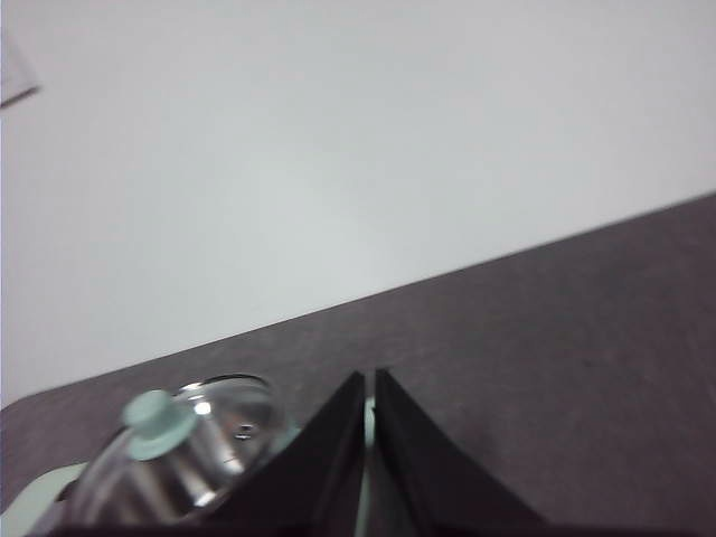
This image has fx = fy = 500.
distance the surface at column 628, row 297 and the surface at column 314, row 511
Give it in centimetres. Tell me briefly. Approximately 57.2 centimetres.
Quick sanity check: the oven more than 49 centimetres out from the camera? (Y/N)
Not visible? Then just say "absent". absent
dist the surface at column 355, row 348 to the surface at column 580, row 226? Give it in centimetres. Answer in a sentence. My estimate is 36.7 centimetres.
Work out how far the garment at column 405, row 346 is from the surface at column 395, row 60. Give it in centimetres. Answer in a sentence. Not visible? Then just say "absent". absent
